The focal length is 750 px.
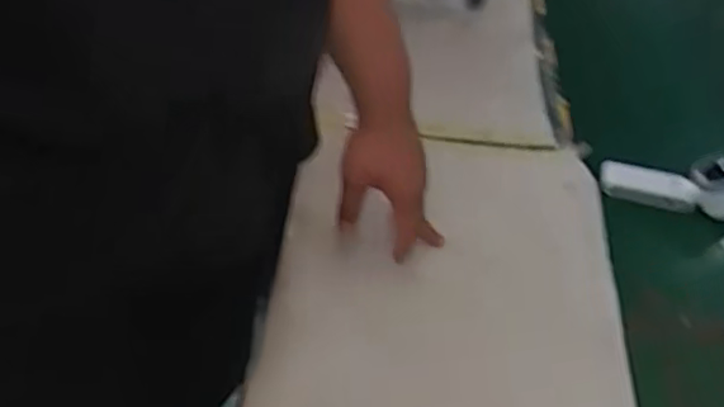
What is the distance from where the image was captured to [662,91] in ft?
4.382

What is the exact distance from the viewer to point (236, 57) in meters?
0.448

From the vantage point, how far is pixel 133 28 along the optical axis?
1.345ft

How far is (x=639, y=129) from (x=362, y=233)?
0.723 meters

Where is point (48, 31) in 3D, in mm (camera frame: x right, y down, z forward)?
(-165, -91, 399)

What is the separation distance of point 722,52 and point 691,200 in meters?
0.568

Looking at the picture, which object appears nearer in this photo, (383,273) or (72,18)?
(72,18)

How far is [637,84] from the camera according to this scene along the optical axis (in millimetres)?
1363

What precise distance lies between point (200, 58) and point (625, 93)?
1.094 meters

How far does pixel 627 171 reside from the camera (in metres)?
0.916

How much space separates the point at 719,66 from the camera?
52.15 inches

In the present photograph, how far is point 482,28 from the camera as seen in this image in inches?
45.07

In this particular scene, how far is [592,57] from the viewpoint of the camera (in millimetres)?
1460

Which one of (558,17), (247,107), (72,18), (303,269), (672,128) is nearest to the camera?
(72,18)

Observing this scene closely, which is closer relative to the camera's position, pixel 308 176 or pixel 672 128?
pixel 308 176

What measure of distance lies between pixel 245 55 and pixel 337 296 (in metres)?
0.377

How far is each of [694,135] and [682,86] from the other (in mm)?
117

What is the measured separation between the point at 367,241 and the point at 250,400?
21.7cm

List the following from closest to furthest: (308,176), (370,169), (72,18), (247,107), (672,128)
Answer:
(72,18) → (247,107) → (370,169) → (308,176) → (672,128)

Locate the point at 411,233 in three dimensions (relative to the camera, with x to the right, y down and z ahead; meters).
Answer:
(0.050, 0.031, 0.762)

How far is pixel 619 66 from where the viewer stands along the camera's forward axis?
143.0cm

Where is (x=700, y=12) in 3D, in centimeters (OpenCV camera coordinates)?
(64.7, -36.6, 142.3)

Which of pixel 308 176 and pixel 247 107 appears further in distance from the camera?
pixel 308 176
